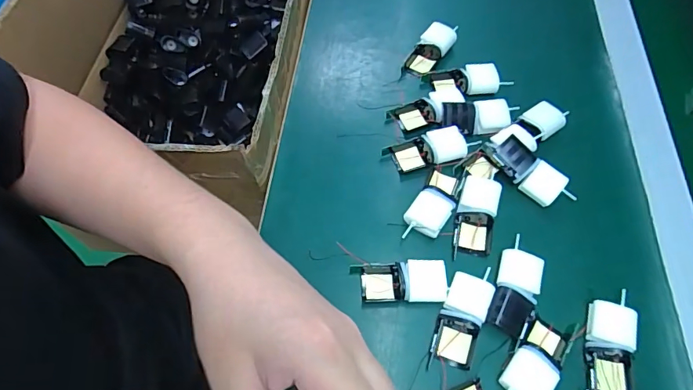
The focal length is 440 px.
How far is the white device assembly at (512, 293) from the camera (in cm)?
39.8
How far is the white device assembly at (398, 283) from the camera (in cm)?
40.2
